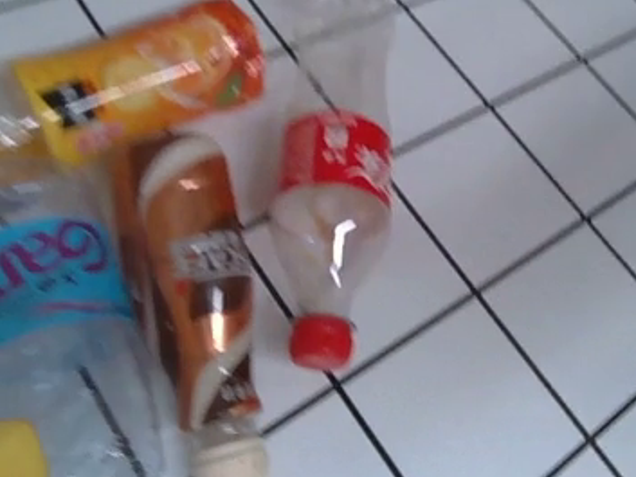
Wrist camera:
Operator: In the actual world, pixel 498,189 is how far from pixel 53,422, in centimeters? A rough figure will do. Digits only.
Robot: 28
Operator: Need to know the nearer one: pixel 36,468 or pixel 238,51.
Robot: pixel 36,468
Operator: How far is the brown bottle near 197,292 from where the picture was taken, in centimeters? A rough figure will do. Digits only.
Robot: 32
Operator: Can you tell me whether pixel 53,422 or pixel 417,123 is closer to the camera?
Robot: pixel 53,422
